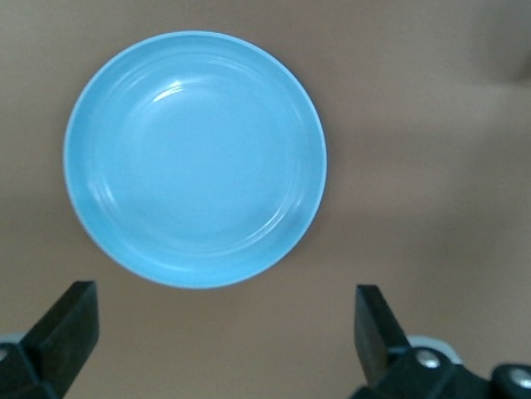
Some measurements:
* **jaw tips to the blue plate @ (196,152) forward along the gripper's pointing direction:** 19.3 centimeters
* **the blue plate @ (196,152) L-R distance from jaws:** 3.7 centimeters left
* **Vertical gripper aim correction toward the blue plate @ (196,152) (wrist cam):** up
